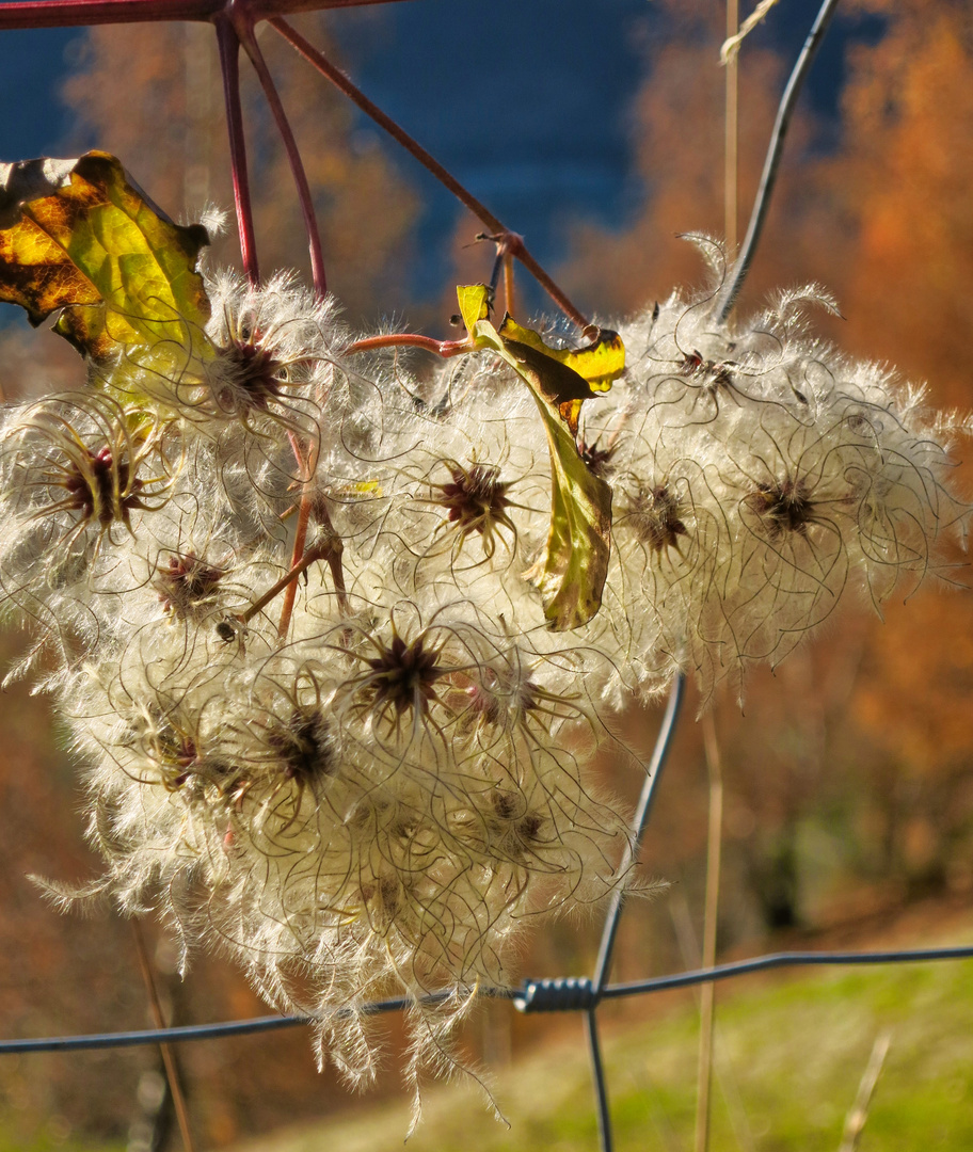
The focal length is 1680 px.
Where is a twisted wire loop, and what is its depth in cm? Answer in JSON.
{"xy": [557, 994], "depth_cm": 34.6}
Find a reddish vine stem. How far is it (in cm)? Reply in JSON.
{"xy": [429, 166], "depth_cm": 27.6}
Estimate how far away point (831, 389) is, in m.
0.29
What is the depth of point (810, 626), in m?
0.29
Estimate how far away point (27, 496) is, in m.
0.26
